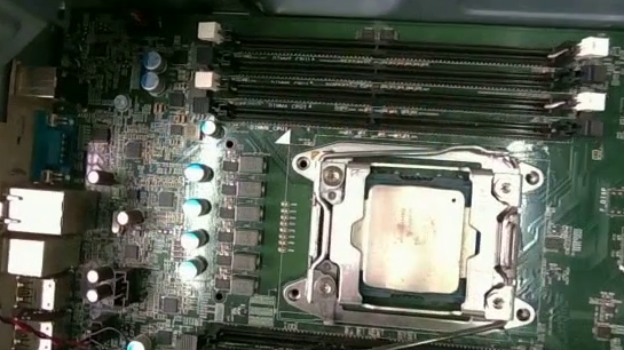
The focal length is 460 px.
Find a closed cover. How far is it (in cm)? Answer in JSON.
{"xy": [332, 236], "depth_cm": 18.6}
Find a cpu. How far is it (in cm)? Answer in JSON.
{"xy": [419, 236], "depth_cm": 18.0}
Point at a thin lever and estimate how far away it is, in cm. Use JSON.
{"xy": [431, 339], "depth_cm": 18.6}
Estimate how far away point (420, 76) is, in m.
0.186
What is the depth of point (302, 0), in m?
0.189
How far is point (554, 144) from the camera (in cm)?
18.4
